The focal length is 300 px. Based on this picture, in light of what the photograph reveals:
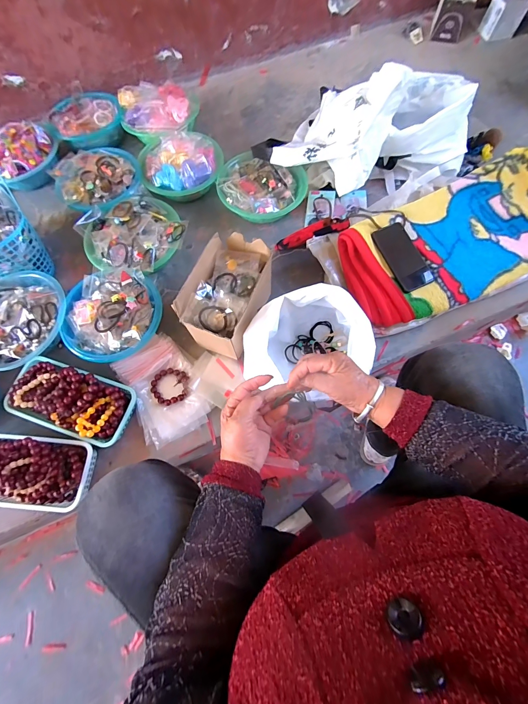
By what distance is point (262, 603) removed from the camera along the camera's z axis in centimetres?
25.7

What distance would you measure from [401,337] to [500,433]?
1.359ft

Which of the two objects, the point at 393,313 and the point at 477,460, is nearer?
the point at 477,460

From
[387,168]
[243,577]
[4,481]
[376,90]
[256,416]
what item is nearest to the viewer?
[243,577]

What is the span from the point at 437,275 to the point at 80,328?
2.665 ft

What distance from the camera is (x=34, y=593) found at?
72.6 centimetres

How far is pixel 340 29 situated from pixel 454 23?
415 millimetres

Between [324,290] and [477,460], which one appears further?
[324,290]

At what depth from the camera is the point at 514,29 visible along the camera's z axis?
114.4cm

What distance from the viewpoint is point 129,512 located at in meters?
0.356

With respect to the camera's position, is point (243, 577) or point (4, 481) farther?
point (4, 481)

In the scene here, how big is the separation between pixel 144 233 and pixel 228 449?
0.604 metres

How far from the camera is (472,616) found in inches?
7.41

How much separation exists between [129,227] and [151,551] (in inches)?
27.29

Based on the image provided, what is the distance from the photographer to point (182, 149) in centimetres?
82.6

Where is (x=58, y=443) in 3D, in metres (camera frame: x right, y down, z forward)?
(-0.402, 0.179, 0.583)

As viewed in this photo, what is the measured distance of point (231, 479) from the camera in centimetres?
35.8

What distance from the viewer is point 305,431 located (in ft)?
2.722

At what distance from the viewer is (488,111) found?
102.1 centimetres

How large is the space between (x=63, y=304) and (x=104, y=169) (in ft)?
1.261

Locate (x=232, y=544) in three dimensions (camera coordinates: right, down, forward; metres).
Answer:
(-0.035, 0.212, 0.328)

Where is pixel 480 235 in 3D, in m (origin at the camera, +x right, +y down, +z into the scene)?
(0.521, -0.281, 0.717)

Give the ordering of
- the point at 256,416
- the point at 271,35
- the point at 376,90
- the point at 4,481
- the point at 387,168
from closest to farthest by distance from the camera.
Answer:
the point at 256,416 < the point at 4,481 < the point at 376,90 < the point at 387,168 < the point at 271,35
